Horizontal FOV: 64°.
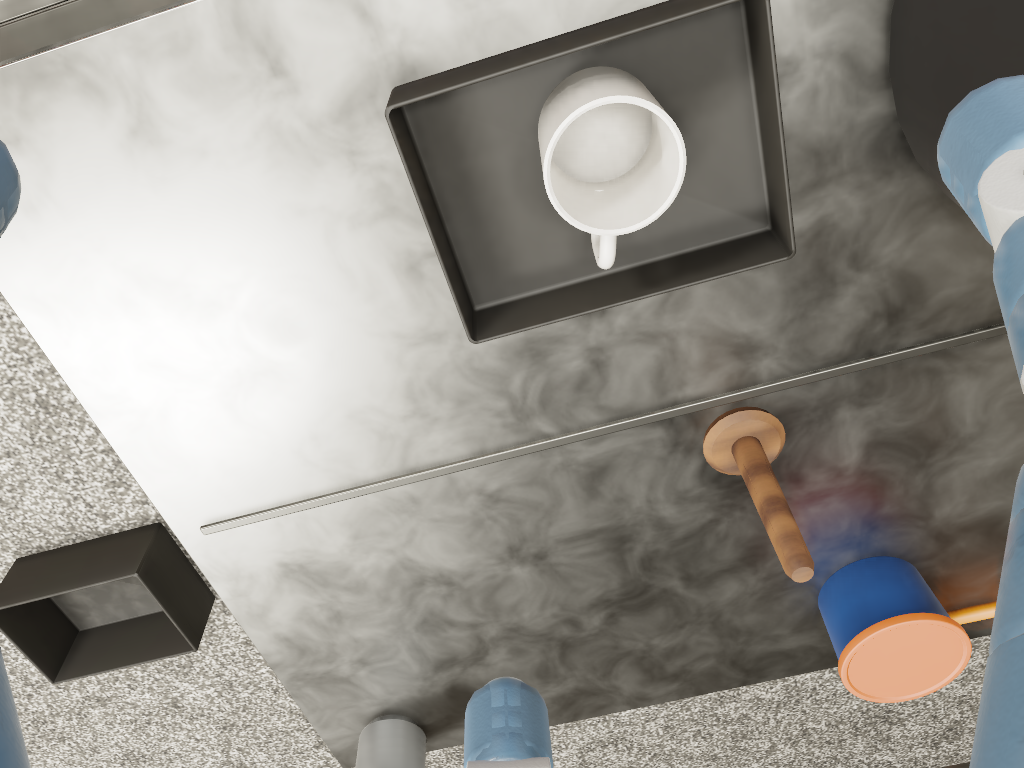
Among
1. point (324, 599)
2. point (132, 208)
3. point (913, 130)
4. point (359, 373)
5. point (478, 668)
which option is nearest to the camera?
point (913, 130)

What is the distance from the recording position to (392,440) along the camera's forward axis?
71.2cm

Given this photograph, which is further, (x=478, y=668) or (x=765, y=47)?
(x=478, y=668)

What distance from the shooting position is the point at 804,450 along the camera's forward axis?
2.413 ft

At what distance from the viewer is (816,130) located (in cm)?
57.6

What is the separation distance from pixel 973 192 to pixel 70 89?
587mm

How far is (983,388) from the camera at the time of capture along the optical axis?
70.5 cm

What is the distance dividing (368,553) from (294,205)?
0.350 m

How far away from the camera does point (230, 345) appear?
0.654 meters

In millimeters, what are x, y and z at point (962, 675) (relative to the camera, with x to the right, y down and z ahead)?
(1172, 759, 2135)

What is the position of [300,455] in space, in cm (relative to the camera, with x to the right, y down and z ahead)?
(-18.5, 6.3, 71.7)

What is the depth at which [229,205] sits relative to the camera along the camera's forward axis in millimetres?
590

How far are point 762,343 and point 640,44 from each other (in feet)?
0.858

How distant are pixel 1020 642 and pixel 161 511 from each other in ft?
2.563

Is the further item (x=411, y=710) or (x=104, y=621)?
(x=104, y=621)

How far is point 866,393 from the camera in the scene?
0.703m

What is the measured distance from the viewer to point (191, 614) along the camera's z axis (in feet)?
5.768

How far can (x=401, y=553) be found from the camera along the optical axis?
78.7cm

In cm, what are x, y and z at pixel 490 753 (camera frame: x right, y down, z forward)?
(-0.4, 7.3, 16.1)

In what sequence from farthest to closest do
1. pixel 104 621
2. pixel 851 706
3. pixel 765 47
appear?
pixel 851 706
pixel 104 621
pixel 765 47

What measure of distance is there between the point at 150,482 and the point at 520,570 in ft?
1.153

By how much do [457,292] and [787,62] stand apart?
0.272m

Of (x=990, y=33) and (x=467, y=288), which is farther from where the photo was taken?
(x=467, y=288)
